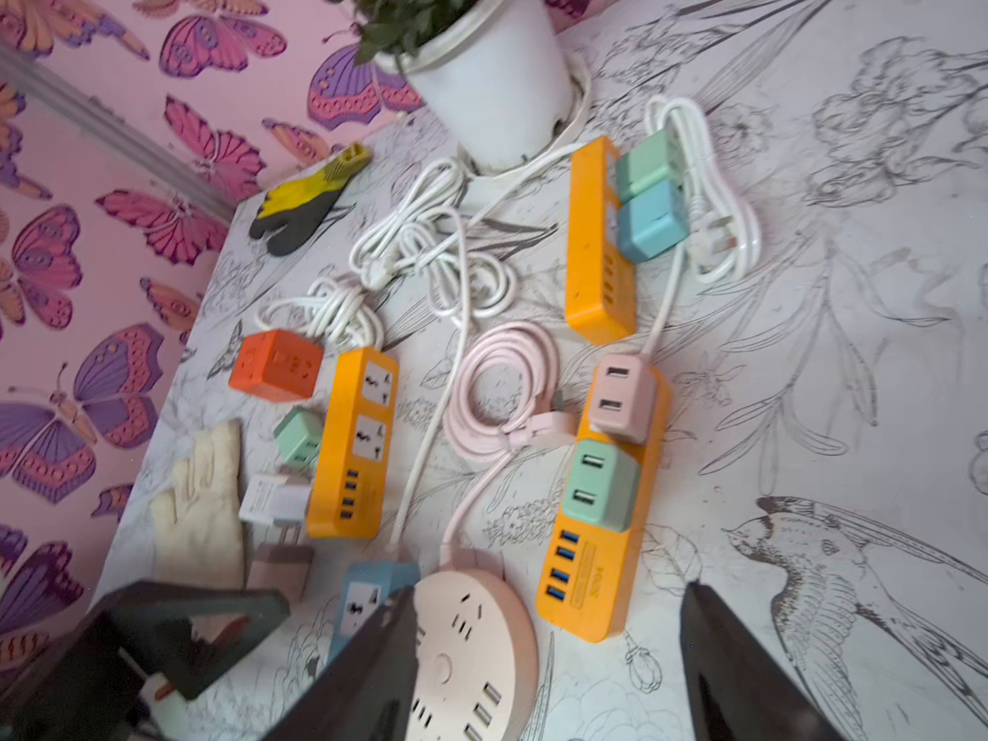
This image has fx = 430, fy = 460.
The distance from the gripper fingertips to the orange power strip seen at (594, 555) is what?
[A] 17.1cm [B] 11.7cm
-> A
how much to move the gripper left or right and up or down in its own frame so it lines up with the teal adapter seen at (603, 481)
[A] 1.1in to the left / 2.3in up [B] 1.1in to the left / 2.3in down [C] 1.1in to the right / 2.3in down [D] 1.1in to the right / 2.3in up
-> C
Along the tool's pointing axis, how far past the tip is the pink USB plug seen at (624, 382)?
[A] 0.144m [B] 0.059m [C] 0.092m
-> A
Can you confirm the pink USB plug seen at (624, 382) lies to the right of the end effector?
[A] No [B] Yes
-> B
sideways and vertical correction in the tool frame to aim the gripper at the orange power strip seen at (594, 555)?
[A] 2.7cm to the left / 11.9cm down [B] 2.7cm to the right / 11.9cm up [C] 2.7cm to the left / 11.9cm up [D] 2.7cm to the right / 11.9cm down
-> D
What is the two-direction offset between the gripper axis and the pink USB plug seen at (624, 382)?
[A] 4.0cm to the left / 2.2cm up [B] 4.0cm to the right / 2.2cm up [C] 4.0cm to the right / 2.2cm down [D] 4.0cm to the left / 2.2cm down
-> C
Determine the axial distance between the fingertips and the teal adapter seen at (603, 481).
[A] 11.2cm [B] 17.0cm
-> A
